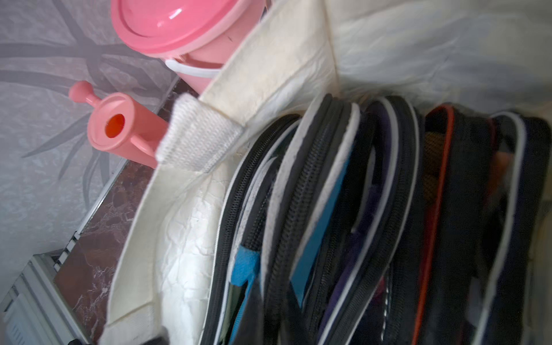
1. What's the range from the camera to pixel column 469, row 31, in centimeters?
Roughly 8.9 cm
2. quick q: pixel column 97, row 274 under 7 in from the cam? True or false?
False
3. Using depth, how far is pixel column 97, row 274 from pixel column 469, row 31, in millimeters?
Roughly 597 mm
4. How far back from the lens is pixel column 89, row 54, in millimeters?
Roughly 371 mm
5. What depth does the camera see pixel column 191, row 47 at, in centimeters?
Roughly 21.8 cm
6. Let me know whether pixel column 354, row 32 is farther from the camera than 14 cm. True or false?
False
